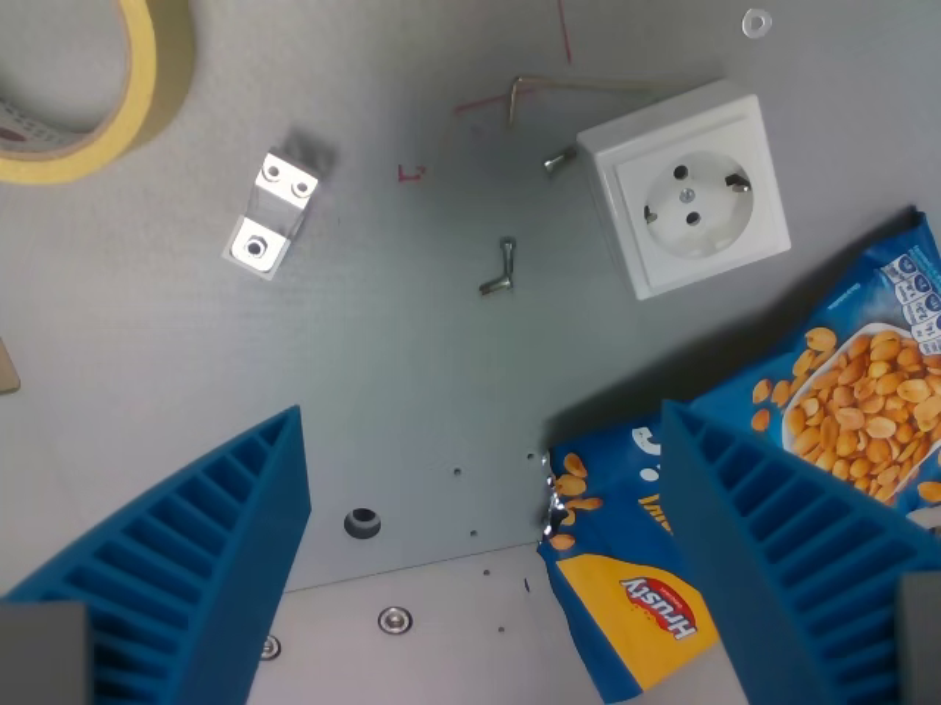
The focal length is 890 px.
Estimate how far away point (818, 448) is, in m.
0.391
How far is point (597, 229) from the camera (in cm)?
38.1
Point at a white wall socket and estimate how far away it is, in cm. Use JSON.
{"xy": [684, 184], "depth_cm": 34.5}
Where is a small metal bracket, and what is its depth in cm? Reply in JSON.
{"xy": [275, 212], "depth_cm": 35.4}
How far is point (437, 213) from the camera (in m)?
0.376
